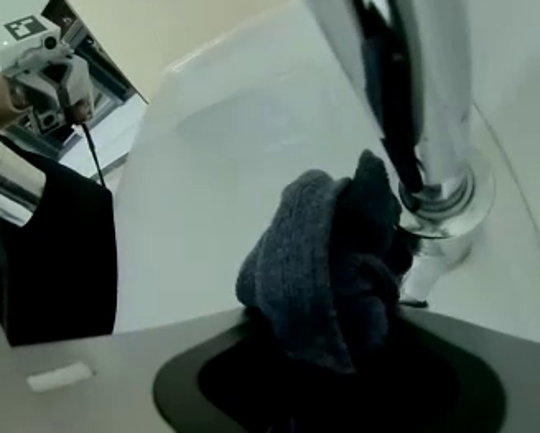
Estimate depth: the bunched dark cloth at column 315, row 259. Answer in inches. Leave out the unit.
3.0
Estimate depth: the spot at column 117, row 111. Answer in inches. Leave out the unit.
78.5
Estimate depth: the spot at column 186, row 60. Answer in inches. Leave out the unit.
20.1
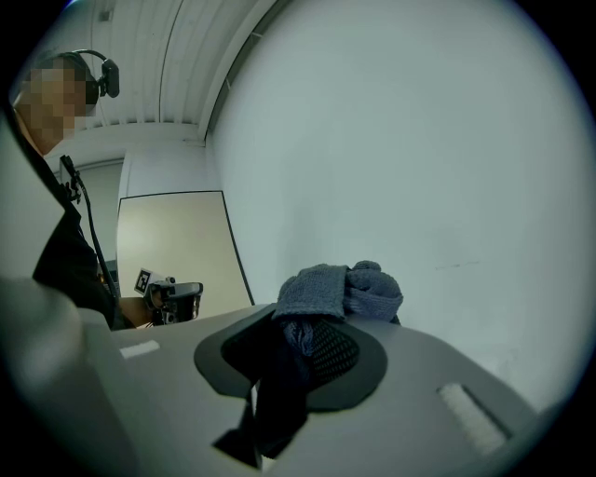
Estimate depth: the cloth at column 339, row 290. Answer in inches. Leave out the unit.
3.2
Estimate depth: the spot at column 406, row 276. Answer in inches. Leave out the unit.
10.1
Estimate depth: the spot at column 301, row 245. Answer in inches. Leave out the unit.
19.8
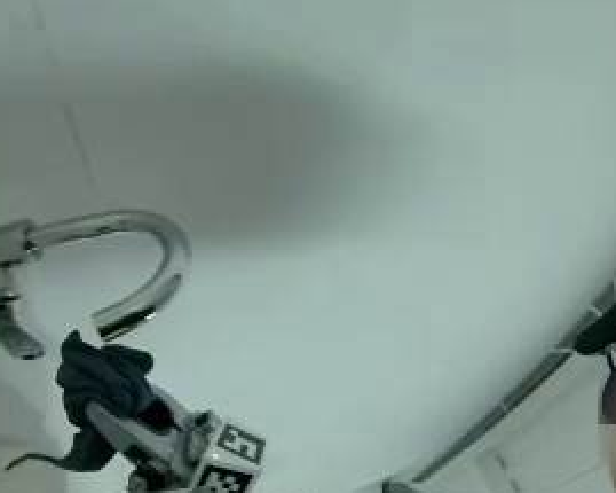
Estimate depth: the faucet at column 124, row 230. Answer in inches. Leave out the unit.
11.7
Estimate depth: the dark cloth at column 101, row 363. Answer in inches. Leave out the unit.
11.2
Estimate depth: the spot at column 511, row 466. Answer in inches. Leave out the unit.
83.9
